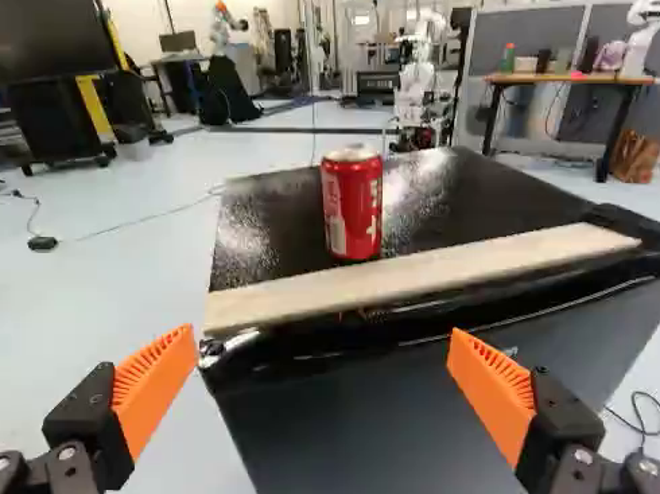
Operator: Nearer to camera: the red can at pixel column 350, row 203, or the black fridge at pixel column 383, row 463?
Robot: the red can
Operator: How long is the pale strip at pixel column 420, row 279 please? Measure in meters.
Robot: 0.429m
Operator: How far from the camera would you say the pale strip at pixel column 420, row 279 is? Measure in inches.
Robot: 11.8in
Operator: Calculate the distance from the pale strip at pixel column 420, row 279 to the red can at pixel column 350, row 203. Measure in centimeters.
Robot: 9.7cm
